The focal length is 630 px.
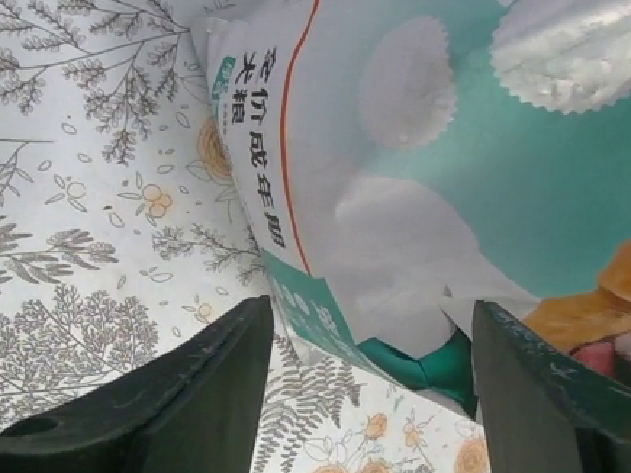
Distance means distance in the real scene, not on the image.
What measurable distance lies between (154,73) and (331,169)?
0.156 metres

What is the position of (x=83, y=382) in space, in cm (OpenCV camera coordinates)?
(-11.6, 7.3, 32.7)

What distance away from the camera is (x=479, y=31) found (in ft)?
0.545

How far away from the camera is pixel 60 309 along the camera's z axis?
0.317 metres

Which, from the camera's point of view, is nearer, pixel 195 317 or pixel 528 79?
pixel 528 79

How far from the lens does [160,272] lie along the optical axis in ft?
1.122

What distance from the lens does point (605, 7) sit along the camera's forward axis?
144mm

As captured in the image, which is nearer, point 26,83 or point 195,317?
point 26,83

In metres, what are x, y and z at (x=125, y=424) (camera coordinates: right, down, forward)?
(-0.022, 0.022, 0.075)

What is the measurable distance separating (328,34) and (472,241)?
89 mm

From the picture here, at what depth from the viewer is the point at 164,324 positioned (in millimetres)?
347

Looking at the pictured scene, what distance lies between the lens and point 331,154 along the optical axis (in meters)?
0.214

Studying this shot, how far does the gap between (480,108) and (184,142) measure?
206 mm

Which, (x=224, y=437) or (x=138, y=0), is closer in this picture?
(x=224, y=437)

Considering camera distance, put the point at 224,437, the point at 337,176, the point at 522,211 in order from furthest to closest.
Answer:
the point at 337,176, the point at 522,211, the point at 224,437

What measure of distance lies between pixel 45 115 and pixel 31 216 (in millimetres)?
48

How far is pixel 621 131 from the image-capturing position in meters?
0.157

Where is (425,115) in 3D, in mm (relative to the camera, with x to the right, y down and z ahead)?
(33, -36, 183)

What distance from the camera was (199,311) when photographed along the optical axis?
35.7 centimetres

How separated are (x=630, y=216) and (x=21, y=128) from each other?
26.3 centimetres

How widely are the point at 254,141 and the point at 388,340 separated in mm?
94

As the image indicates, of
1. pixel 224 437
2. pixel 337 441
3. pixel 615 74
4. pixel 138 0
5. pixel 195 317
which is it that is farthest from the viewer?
pixel 337 441

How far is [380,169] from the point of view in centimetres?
20.0
